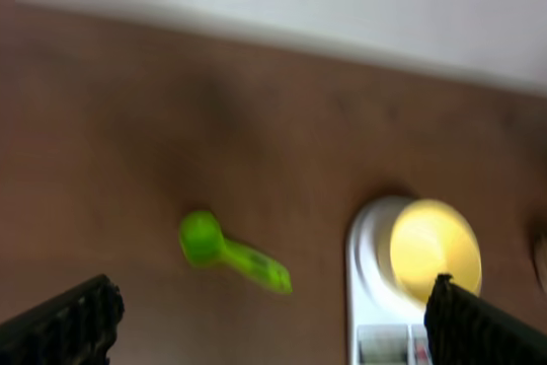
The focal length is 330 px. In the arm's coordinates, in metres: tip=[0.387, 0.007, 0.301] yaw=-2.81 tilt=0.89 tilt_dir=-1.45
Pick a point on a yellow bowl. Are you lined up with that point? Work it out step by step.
Yellow bowl: pixel (433, 246)
Going straight down, the gripper lands at: (207, 315)
Gap right in the picture: about 0.275 m
Gap up in the picture: about 0.084 m
Picture right, in the arm's axes = (cos(yaw), sin(yaw)) = (cos(-2.81), sin(-2.81)) = (-0.946, -0.326)
Picture up, in the arm's axes = (-sin(yaw), cos(yaw)) = (0.326, -0.946)
Move = gap right * picture right + gap up * picture up = 0.275 * (-0.946, -0.326) + 0.084 * (0.326, -0.946) = (-0.233, -0.169) m
Goal = tip + move = (0.387, 0.007) + (-0.233, -0.169) = (0.154, -0.162) m
Distance to move = sqrt((-0.233)^2 + (-0.169)^2) = 0.288 m
Lined up (within 0.02 m)? 0.288 >= 0.02, so no
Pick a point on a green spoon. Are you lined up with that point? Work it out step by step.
Green spoon: pixel (208, 248)
Going straight down, the gripper lands at: (207, 315)
Gap right in the picture: about -0.006 m
Gap up in the picture: about 0.072 m
Picture right, in the arm's axes = (cos(yaw), sin(yaw)) = (cos(-2.81), sin(-2.81)) = (-0.946, -0.326)
Picture up, in the arm's axes = (-sin(yaw), cos(yaw)) = (0.326, -0.946)
Move = gap right * picture right + gap up * picture up = -0.006 * (-0.946, -0.326) + 0.072 * (0.326, -0.946) = (0.029, -0.066) m
Goal = tip + move = (0.387, 0.007) + (0.029, -0.066) = (0.416, -0.059) m
Distance to move = sqrt(0.029^2 + (-0.066)^2) = 0.072 m
Lined up (within 0.02 m)? 0.072 >= 0.02, so no
